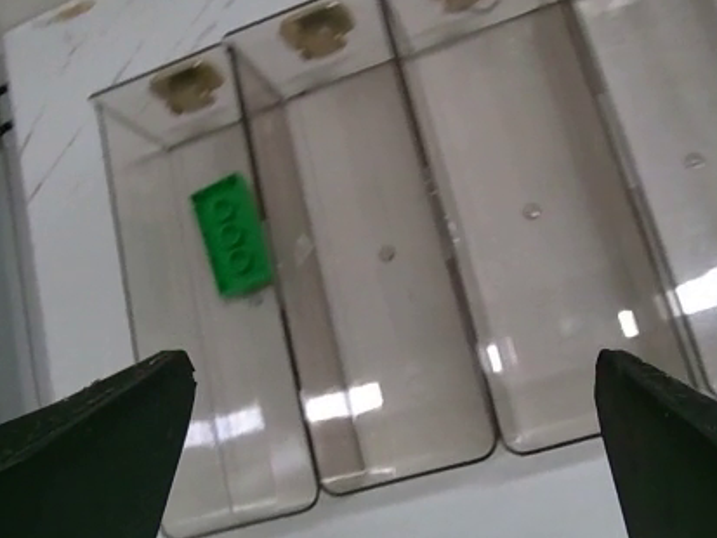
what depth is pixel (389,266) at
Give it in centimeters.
35.7 cm
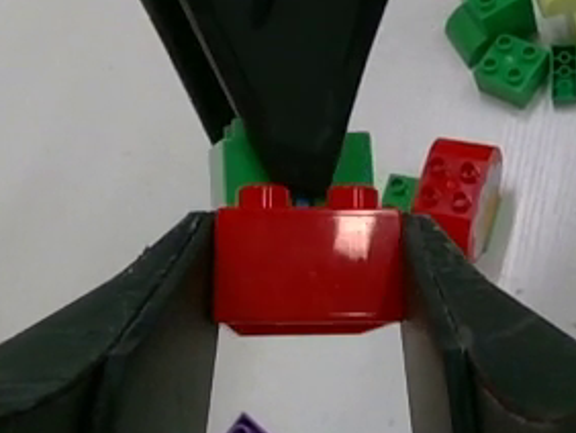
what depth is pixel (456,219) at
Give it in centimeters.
38.6 cm
